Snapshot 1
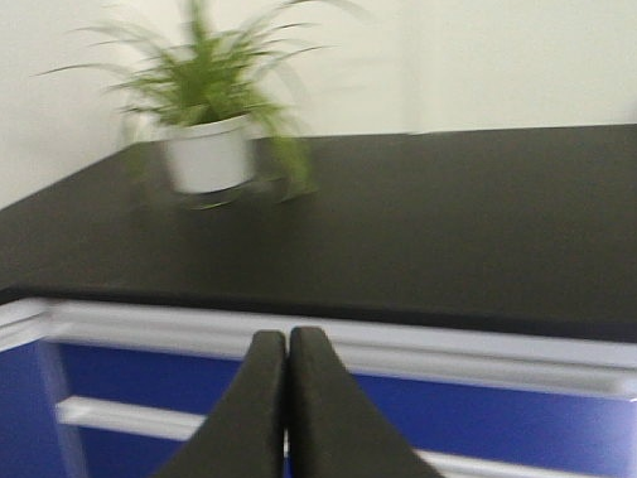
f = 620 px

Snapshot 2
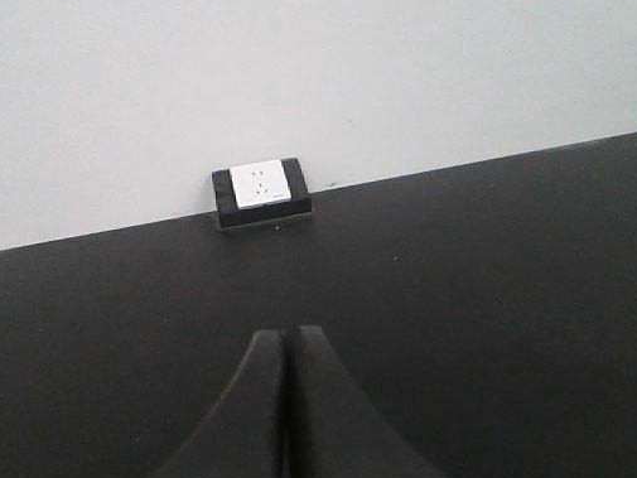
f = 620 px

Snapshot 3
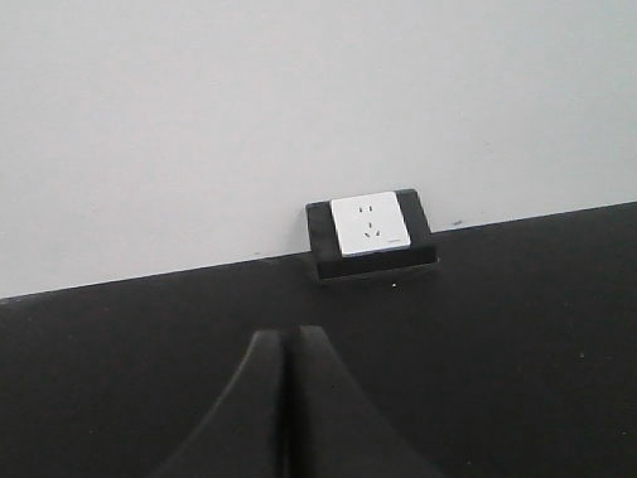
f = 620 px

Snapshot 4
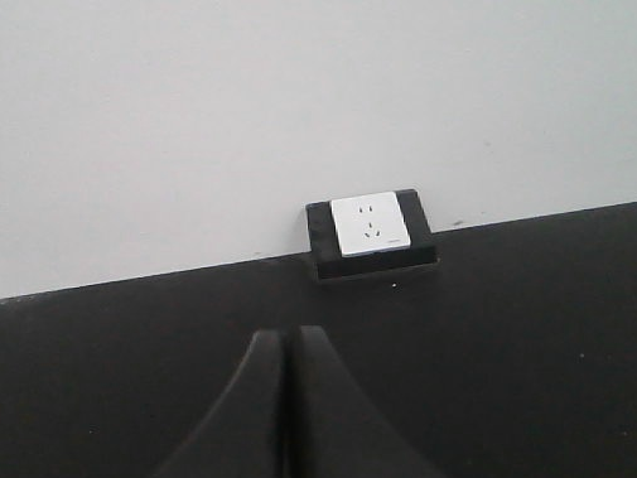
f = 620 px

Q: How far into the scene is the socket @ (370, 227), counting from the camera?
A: Its depth is about 766mm.
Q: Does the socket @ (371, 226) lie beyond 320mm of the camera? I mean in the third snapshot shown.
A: yes
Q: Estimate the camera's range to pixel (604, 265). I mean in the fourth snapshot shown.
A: Roughly 706mm from the viewpoint.
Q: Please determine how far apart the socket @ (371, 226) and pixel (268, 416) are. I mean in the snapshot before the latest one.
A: roughly 688mm
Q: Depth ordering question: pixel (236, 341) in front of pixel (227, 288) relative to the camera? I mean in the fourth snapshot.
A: yes
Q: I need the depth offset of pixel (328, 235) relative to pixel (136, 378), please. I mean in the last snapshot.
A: 169mm.
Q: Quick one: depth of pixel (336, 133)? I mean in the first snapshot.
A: Depth: 1407mm.
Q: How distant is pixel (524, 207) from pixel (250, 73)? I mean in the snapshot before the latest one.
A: About 409mm, straight-line.
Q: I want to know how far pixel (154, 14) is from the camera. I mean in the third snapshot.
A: 684mm.
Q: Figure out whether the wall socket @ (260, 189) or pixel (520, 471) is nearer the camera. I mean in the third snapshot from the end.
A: Pixel (520, 471) is closer to the camera.
